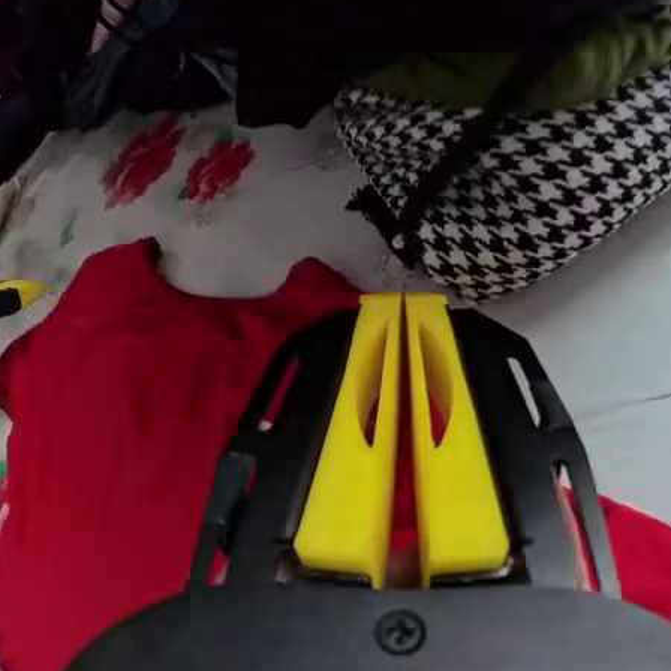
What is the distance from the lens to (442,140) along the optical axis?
162mm

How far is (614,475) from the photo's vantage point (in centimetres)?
14.6

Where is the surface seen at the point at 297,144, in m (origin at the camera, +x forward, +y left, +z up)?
(0.312, 0.033, 0.150)

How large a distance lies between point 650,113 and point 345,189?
0.190m

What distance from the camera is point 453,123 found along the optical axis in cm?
15.4

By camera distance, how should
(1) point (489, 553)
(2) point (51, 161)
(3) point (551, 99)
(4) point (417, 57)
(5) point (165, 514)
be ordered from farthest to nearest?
(2) point (51, 161), (5) point (165, 514), (4) point (417, 57), (3) point (551, 99), (1) point (489, 553)

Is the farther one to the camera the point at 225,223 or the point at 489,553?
the point at 225,223

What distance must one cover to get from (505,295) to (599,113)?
3.83 inches

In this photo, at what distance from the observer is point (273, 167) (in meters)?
0.314

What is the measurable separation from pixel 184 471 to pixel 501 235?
0.209 m

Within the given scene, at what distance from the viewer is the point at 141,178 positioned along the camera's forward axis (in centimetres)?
41.3

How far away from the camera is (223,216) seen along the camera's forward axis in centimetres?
31.8

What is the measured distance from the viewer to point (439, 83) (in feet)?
0.507

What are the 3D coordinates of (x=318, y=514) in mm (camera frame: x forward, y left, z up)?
(68, 3, -30)

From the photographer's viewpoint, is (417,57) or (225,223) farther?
(225,223)

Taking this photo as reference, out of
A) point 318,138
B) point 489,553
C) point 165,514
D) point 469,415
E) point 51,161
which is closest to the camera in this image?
point 489,553

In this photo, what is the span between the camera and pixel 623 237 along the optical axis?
17.5 cm

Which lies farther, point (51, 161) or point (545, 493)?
point (51, 161)

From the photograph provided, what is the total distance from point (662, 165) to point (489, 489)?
154 mm

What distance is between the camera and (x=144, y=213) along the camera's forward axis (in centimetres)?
38.0

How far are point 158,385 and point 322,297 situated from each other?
0.416 feet

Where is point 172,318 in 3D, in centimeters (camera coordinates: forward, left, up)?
(28.1, 11.3, 1.1)
